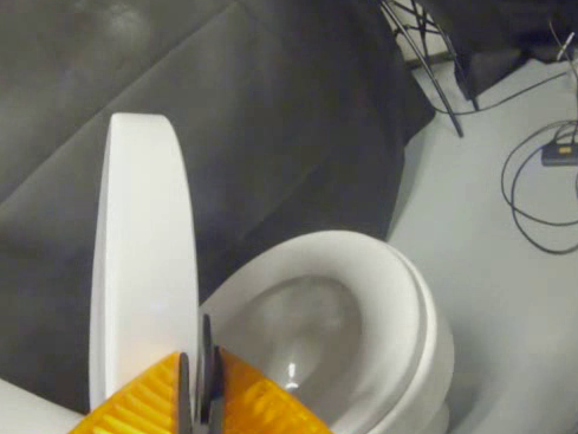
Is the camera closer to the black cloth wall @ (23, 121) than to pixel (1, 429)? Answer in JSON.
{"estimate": false}
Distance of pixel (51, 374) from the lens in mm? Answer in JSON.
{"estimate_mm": 634}
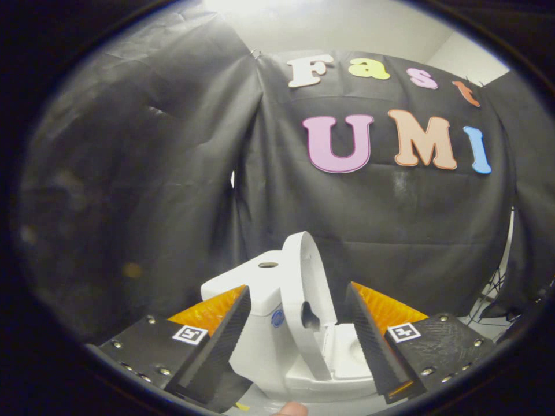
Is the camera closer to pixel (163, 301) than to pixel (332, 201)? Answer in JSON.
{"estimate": true}
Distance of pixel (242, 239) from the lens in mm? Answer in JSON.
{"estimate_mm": 737}
